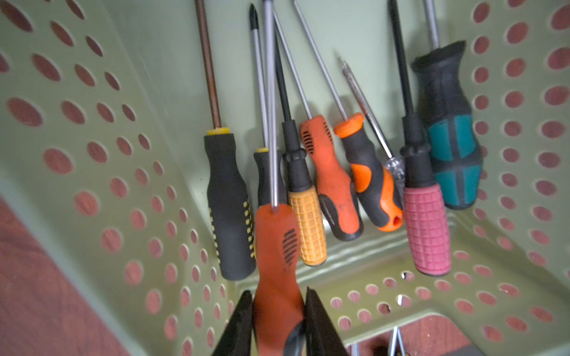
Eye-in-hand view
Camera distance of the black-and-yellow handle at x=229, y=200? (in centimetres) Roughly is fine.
13
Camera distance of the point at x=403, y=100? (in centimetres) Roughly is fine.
14
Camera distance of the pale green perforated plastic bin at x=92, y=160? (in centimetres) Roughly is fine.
8
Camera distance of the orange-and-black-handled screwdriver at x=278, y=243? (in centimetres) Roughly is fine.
9
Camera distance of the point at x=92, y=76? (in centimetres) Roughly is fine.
9
